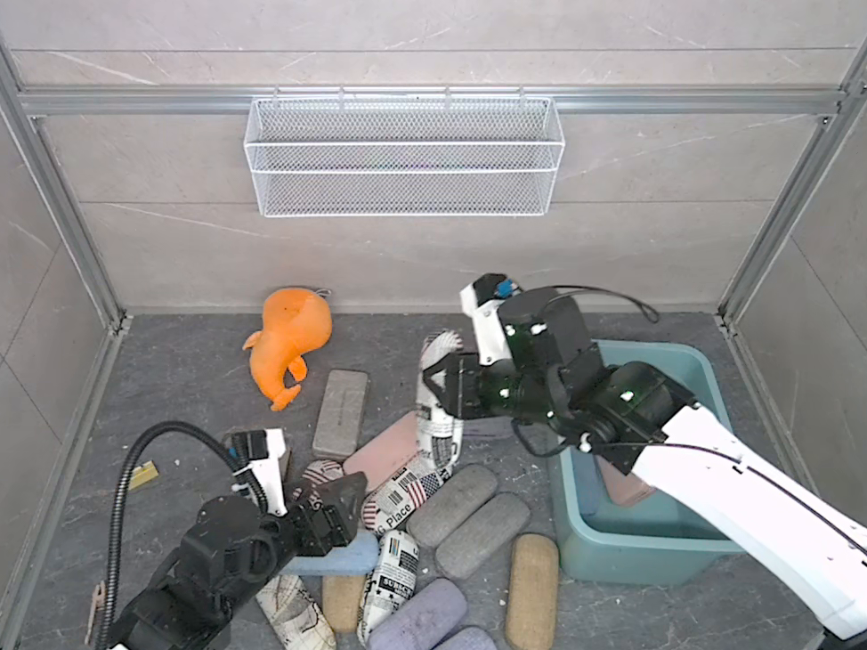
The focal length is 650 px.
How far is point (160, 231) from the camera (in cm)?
112.9
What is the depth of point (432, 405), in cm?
72.7
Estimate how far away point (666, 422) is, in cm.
50.6
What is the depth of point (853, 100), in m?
0.925
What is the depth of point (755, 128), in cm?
99.2
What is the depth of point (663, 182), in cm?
106.0
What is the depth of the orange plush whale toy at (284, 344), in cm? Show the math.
Physical size ≈ 21.0 cm
Edge pixels: (262, 399), (307, 288)
Size in the image = √((307 − 262)² + (399 − 288)²) = 120 px
Depth = focal length × physical size ÷ size in the image = 650 × 21.0 ÷ 120 = 113.8 cm
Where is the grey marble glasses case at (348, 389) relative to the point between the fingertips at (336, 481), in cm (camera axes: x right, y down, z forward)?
-0.8, -9.7, 31.7
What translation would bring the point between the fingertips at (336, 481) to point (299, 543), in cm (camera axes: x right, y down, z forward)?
-3.0, 4.9, -9.2
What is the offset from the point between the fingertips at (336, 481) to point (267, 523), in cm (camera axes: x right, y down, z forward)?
-6.1, 2.5, -10.2
